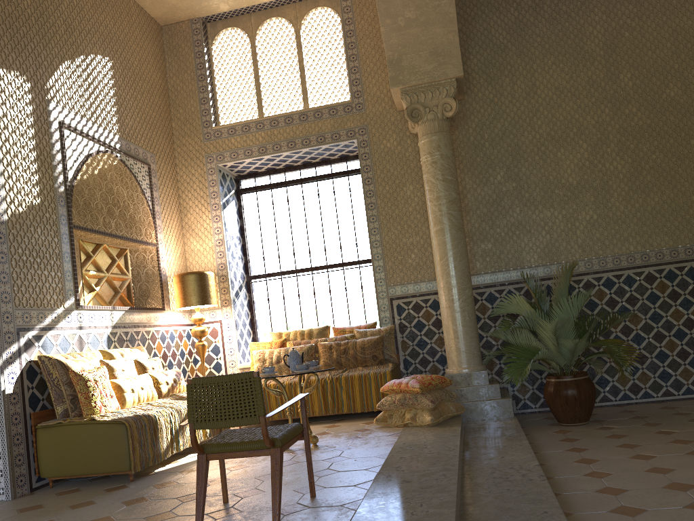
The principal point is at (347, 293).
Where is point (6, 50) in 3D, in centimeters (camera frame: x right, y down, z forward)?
(-432, -309, 761)

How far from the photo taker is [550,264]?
34.3 ft

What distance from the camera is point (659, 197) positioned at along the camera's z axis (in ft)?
33.3

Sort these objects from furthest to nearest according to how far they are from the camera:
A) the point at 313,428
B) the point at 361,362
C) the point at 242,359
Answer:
the point at 242,359 > the point at 361,362 > the point at 313,428

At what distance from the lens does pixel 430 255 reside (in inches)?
428

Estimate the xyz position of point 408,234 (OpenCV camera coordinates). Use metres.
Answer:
(1.12, -1.09, 10.98)

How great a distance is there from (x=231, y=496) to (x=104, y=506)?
4.34 feet

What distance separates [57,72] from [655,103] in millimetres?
9530

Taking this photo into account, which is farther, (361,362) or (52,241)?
(361,362)

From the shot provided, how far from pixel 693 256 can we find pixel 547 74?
3984mm

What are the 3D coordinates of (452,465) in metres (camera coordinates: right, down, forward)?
(1.04, 1.69, 5.91)

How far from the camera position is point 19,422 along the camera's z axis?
701 centimetres

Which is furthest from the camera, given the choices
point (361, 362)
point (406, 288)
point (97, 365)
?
point (406, 288)

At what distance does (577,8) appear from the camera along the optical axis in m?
10.5

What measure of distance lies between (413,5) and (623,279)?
5.70 metres

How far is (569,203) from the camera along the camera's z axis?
34.3ft

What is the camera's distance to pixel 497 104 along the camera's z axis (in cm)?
1075

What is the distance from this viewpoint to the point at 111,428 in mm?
6921

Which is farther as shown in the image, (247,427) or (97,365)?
(247,427)

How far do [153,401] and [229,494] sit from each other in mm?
3040

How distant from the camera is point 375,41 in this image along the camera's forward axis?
36.9ft

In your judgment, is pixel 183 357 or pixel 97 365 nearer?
pixel 97 365

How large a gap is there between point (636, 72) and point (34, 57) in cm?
949
